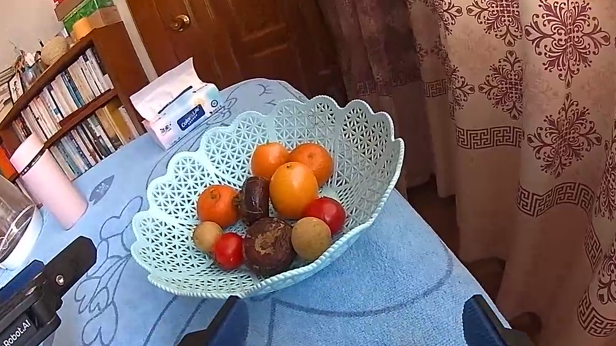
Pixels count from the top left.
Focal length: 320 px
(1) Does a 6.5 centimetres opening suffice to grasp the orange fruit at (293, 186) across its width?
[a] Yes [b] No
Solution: a
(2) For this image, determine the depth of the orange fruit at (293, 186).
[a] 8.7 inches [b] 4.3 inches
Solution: a
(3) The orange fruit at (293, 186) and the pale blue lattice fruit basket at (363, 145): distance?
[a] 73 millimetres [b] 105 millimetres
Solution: a
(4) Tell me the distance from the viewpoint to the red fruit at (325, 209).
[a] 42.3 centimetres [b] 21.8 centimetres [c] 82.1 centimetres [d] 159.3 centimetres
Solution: b
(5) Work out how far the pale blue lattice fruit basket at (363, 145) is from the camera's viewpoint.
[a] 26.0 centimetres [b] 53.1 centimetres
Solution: a
